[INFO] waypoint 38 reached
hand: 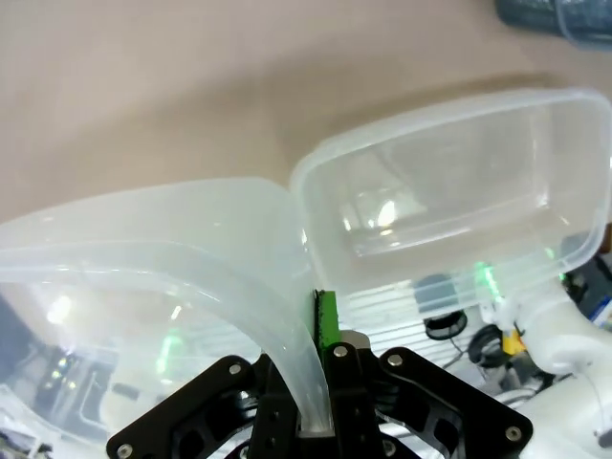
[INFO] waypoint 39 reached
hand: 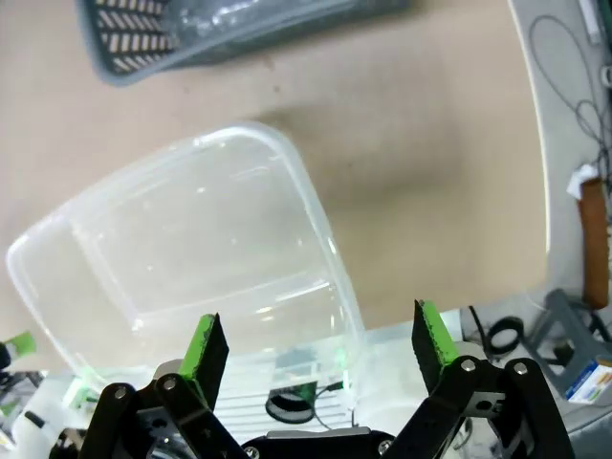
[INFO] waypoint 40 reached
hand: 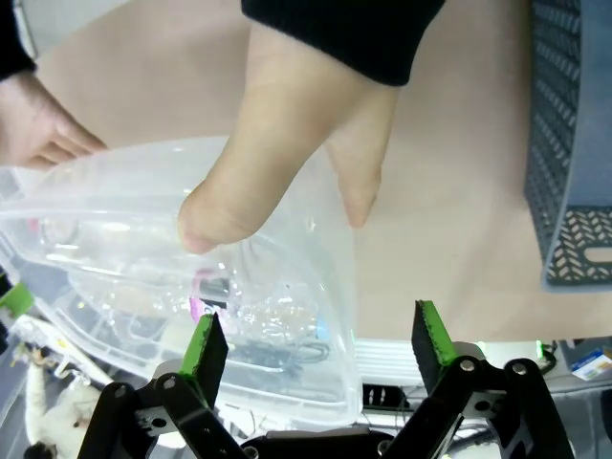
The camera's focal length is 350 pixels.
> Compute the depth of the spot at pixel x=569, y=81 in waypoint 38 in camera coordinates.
11.7 inches
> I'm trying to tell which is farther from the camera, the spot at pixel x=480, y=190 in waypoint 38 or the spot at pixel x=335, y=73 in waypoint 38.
The spot at pixel x=480, y=190 in waypoint 38
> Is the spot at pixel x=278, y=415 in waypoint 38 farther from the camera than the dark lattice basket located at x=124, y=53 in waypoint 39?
No
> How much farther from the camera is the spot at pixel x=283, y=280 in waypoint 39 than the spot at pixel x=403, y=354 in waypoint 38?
9.6 inches
